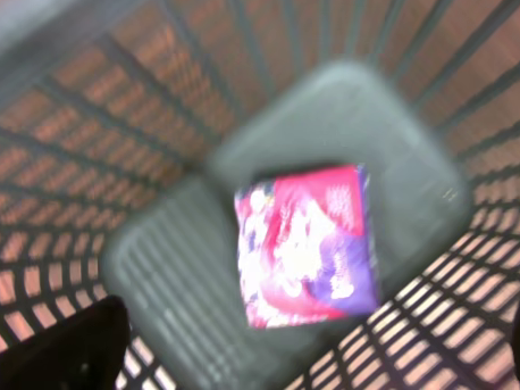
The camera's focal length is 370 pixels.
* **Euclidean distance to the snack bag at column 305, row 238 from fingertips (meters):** 0.25
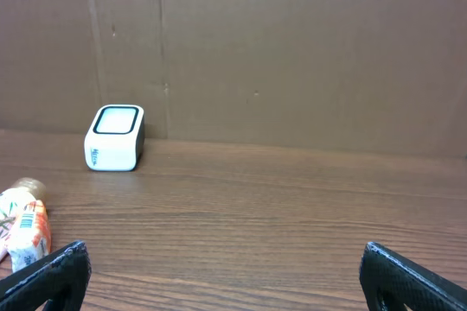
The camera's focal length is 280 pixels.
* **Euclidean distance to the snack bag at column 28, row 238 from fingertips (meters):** 0.27
